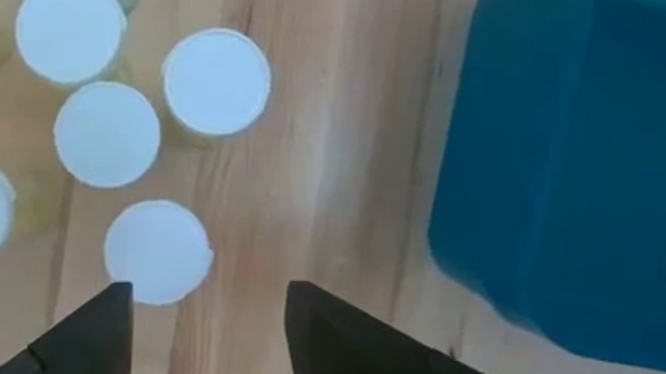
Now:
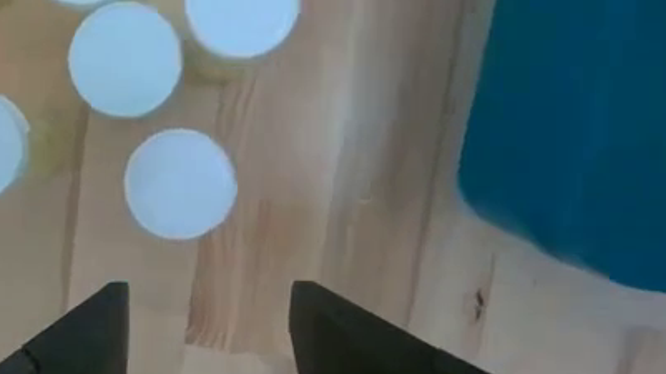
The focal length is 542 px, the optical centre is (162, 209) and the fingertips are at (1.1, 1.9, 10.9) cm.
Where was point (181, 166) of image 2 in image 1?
[159, 235]
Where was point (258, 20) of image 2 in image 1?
[232, 100]
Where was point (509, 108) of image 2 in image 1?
[471, 183]
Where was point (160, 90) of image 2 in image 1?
[139, 164]
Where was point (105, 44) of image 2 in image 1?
[89, 120]
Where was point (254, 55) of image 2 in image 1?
[228, 133]
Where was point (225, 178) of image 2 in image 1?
[201, 246]
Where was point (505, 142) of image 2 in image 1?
[468, 213]
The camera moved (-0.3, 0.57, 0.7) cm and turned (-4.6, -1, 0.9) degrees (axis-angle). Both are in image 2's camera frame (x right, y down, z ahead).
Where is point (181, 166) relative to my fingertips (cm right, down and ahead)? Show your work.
In image 1: (159, 235)
Lens distortion: small
With the camera's turn undone = (159, 235) rotated by (4.6, 1, -0.9) degrees = (169, 191)
Disparity in y = 191 - 166 = 25 px
Pixels from centre = 191 - 209 = -18 px
Depth = (focal length · move down - pixels from centre · move ahead) / disparity = (542 · 0.57 - (-18) · 0.7) / 25 = (308.94 - (-12.6)) / 25 = 321.54 / 25 = 12.9 cm
Right of the camera = (x - centre x) · depth / focal length = (181 - 162) · 12.9 / 542 = 0.5 cm
Down from the camera = (y - centre y) · depth / focal length = (166 - 209) · 12.9 / 542 = -1.0 cm
Offset = (right, down, depth) - fingertips = (0.5, -1.0, 12.9) - (1.1, 1.9, 10.9) = (-0.6, -2.9, 2.0) cm
Is that point where the fingertips would close? no
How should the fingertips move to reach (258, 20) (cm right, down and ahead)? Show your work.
In image 1: (232, 100)
Lens distortion: small
With the camera's turn undone = (232, 100) rotated by (4.6, 1, -0.9) degrees = (241, 52)
Disparity in y = 52 - 20 = 32 px
Pixels from centre = 52 - 209 = -157 px
Depth = (focal length · move down - pixels from centre · move ahead) / disparity = (542 · 0.57 - (-157) · 0.7) / 32 = (308.94 - (-109.9)) / 32 = 418.84 / 32 = 13.1 cm
Right of the camera = (x - centre x) · depth / focal length = (258 - 162) · 13.1 / 542 = 2.3 cm
Down from the camera = (y - centre y) · depth / focal length = (20 - 209) · 13.1 / 542 = -4.6 cm
Offset = (right, down, depth) - fingertips = (2.3, -4.6, 13.1) - (1.1, 1.9, 10.9) = (1.2, -6.5, 2.2) cm
Is that point where the fingertips would close? no
